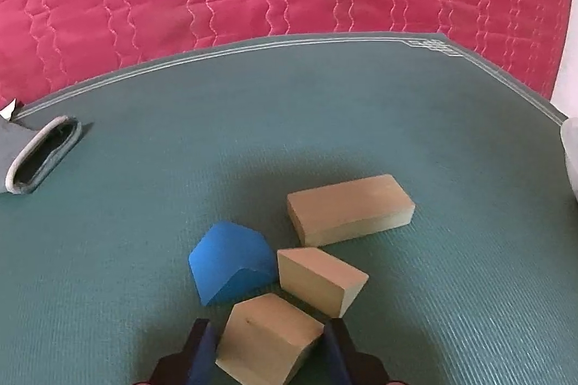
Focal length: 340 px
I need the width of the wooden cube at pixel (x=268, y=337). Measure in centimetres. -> 3.1 centimetres
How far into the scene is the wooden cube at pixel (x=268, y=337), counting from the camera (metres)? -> 0.112 metres
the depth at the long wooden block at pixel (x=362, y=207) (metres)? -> 0.158 metres
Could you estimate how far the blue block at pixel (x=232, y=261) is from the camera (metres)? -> 0.136 metres
